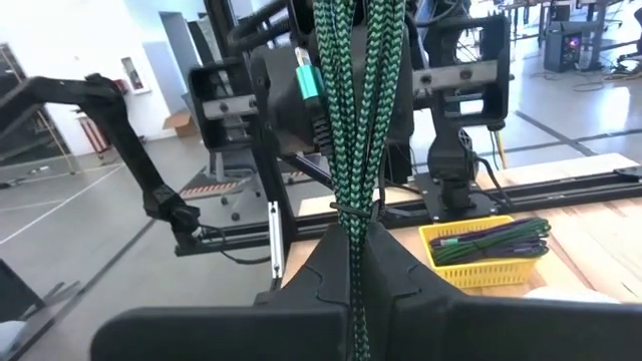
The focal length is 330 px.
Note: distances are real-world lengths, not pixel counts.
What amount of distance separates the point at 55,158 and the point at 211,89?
643.6cm

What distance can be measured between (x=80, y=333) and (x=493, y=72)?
235.0 centimetres

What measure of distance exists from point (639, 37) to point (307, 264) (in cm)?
570.4

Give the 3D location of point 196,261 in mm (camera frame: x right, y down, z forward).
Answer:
(-830, 535, 2200)

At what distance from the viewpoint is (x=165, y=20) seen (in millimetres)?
5280

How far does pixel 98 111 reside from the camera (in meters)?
0.596

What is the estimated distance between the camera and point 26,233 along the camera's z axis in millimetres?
3263

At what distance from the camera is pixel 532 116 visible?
3.293m

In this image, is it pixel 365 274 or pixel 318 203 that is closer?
pixel 365 274

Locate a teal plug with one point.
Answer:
(305, 80)

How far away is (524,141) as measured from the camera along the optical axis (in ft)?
9.372

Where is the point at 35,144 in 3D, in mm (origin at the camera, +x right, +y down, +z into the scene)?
(-4469, -592, 5090)

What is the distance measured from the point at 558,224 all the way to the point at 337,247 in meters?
0.667

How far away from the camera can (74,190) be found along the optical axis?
424.9 centimetres

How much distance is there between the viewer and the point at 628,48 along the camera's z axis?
12.997 feet

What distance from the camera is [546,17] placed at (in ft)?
15.808

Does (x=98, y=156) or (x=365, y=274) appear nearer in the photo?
(x=365, y=274)

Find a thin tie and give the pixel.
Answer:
(354, 212)
